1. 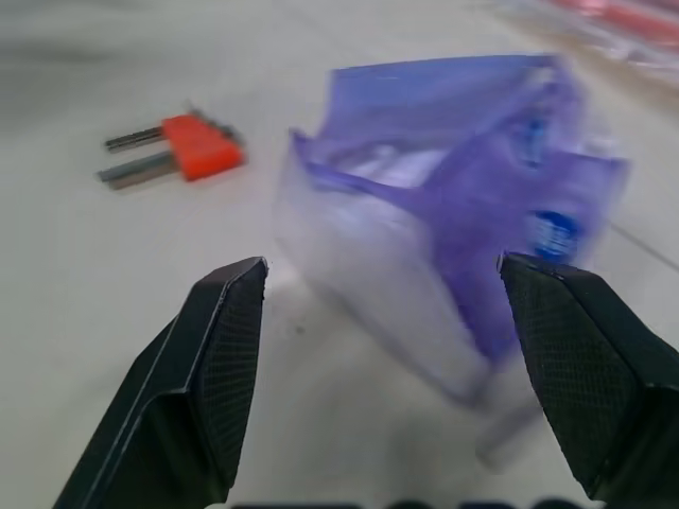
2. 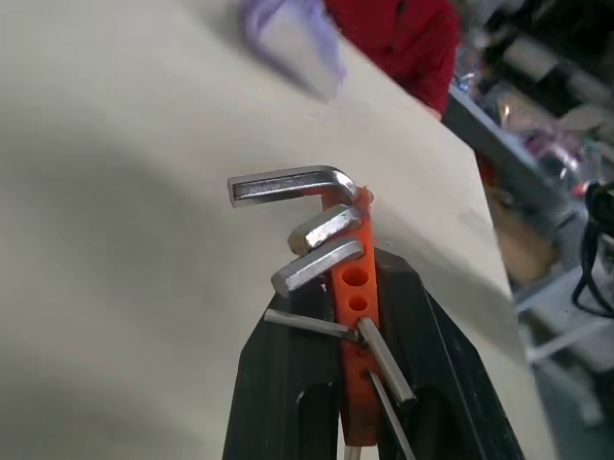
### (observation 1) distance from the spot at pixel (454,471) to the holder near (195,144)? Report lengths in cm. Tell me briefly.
About 18 cm.

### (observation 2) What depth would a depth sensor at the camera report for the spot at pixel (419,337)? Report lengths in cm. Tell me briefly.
That's 7 cm.

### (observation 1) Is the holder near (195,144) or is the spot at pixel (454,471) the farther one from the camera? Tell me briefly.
The holder near (195,144) is deeper.

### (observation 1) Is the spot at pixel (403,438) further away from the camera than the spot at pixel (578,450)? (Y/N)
Y.

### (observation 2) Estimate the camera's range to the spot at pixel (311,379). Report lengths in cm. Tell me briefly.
The spot at pixel (311,379) sits about 6 cm away.

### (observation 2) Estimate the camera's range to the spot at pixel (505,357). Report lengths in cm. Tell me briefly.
It's roughly 29 cm from the lens.

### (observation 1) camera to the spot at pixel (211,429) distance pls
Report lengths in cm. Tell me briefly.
6 cm from the camera.

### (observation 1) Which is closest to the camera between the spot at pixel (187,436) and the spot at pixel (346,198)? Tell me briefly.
It's the spot at pixel (187,436).

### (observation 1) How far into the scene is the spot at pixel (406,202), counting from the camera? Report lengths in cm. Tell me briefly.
It's about 11 cm away.

